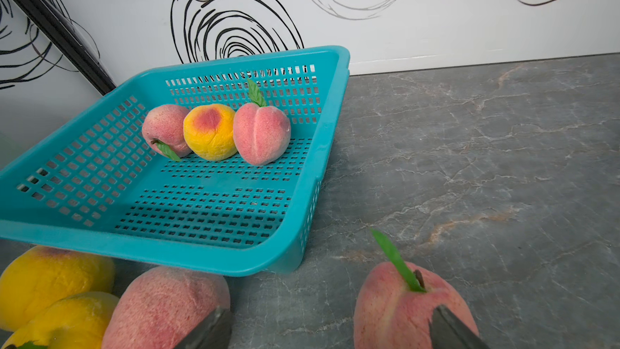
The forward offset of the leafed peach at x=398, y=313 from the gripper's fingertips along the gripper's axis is 1.9 centimeters.
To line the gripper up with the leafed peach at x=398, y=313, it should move 3.7 centimeters to the right and 4.3 centimeters down.
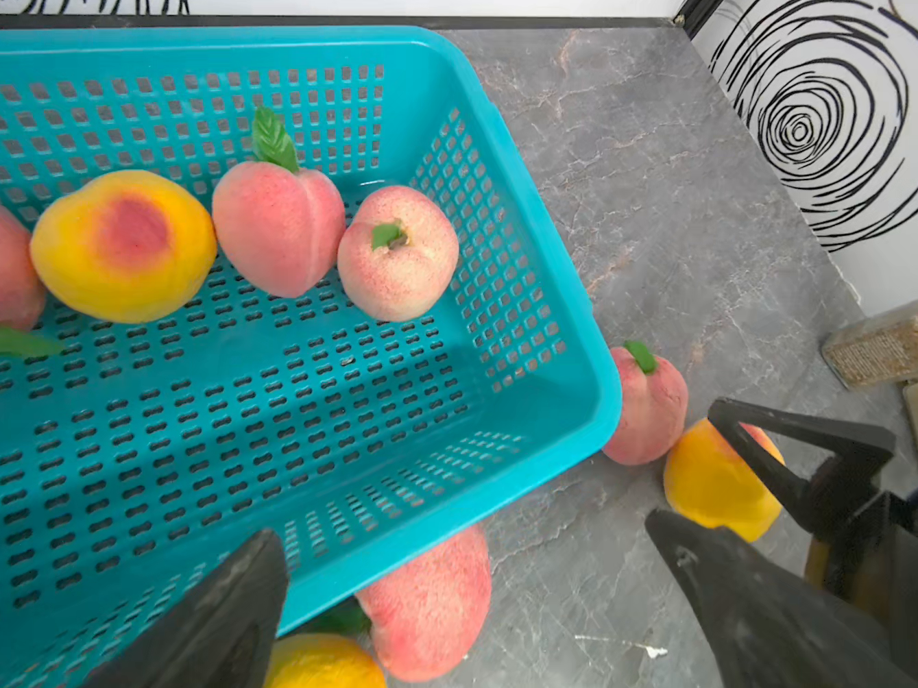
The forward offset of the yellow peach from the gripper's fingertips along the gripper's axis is 14.9 centimeters.
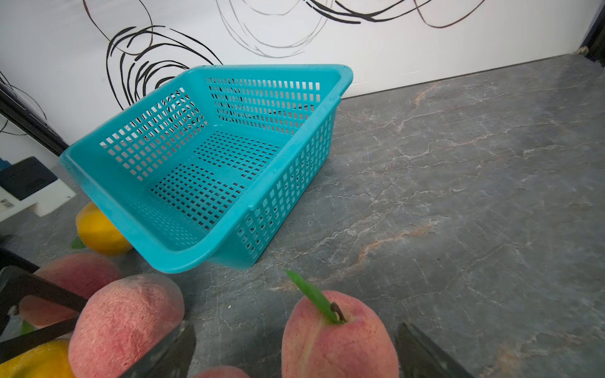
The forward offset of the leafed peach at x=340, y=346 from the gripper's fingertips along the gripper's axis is 0.6 centimeters.
